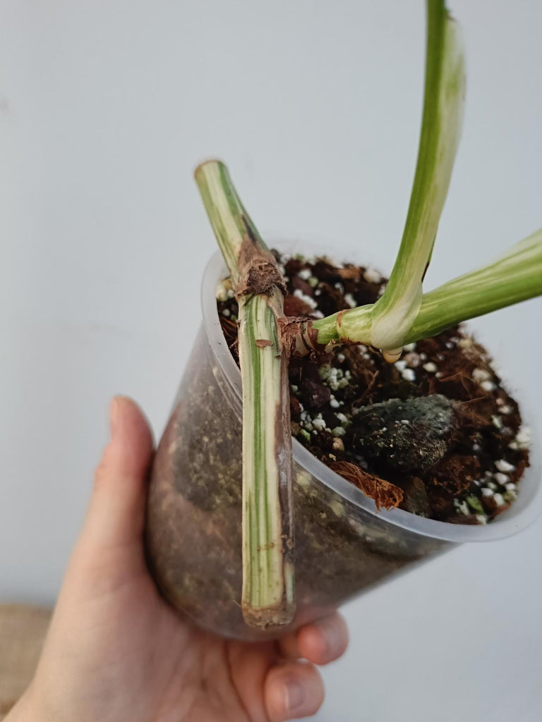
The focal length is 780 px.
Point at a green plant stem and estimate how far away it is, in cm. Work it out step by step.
Pixel: (260, 407)
Endpoints: (217, 161), (278, 623)
Size in pixels = √((278 - 217)² + (623 - 161)²) = 466 px
Physical size ≈ 10.4 cm
Distance from the camera = focal length · physical size / size in pixels = 780 · 10.4 / 466 = 17.4 cm
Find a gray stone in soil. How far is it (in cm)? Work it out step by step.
Pixel: (405, 431)
Endpoints: (353, 437), (455, 426)
Size in pixels = √((455 - 353)² + (437 - 426)²) = 103 px
Physical size ≈ 2.8 cm
Distance from the camera = focal length · physical size / size in pixels = 780 · 2.8 / 103 = 21.2 cm
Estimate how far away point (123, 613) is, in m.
0.280
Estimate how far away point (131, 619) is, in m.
0.284
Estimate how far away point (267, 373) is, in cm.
17.8
